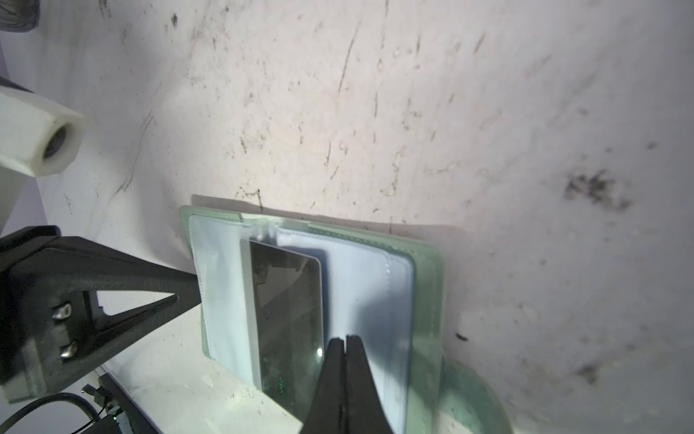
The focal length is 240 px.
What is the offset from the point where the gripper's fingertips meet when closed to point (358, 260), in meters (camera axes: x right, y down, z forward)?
(0.006, -0.032, 0.005)

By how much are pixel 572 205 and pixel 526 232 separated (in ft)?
0.039

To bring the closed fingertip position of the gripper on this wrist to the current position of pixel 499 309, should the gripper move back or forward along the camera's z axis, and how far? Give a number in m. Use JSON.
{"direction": "back", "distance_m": 0.017}

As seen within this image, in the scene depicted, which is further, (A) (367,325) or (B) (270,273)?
(B) (270,273)

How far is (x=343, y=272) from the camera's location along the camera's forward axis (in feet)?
0.344

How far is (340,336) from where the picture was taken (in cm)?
11.2

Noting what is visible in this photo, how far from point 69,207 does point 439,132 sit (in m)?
0.469

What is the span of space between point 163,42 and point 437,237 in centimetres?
18.6

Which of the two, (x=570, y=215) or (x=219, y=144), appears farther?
(x=219, y=144)

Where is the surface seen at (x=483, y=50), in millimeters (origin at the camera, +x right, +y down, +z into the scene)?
(40, -43, 69)

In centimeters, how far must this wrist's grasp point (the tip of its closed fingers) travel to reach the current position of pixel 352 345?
1.1

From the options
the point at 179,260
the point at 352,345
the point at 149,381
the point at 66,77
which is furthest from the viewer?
the point at 149,381

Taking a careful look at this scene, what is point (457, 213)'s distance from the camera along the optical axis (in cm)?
8.0

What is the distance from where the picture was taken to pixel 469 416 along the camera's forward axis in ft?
0.292

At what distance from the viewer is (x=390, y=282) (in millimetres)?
94

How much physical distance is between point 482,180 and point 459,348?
5.6 cm

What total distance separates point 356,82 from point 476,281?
7.7cm

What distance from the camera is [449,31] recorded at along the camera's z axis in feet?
0.236

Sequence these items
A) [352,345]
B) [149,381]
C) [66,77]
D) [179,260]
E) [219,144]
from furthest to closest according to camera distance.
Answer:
[149,381] → [66,77] → [179,260] → [219,144] → [352,345]

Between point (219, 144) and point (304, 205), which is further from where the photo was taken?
point (219, 144)

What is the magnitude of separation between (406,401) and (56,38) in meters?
0.414

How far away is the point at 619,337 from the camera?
64 mm

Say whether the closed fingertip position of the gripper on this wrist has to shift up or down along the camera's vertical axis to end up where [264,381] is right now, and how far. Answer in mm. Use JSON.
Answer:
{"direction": "down", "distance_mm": 50}

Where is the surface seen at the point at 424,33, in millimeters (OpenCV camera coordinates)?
(25, -52, 75)

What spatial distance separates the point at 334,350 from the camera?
3.32 inches

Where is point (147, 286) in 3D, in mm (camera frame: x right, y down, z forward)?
(-114, 40, 143)

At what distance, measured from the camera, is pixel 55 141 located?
4.83 inches
